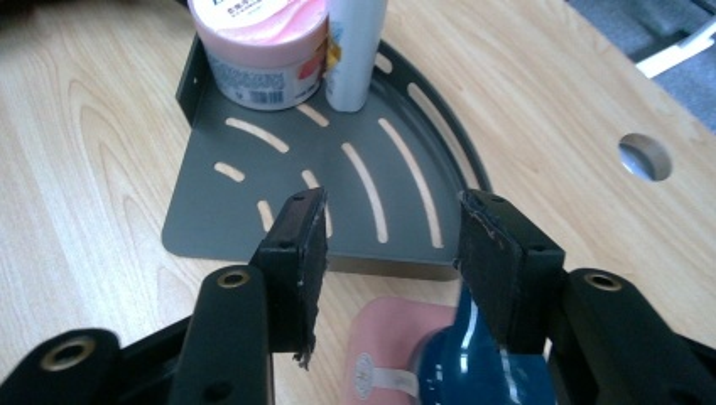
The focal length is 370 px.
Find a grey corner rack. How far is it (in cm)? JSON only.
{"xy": [389, 156], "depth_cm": 29.5}
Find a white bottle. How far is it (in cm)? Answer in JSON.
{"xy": [357, 63], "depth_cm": 25.4}
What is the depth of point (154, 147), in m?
0.273
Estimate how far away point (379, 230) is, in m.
0.269
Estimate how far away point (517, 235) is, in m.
0.077
